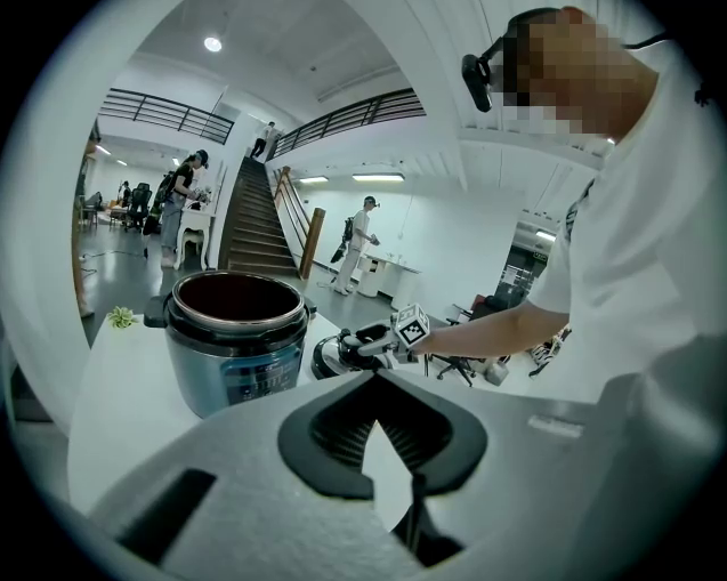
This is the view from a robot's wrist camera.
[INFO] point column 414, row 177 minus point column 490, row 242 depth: 0.66 m
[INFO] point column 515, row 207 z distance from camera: 2.10 m
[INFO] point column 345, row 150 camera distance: 2.64 m
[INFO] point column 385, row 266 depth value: 3.23 m
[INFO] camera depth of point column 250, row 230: 2.69 m
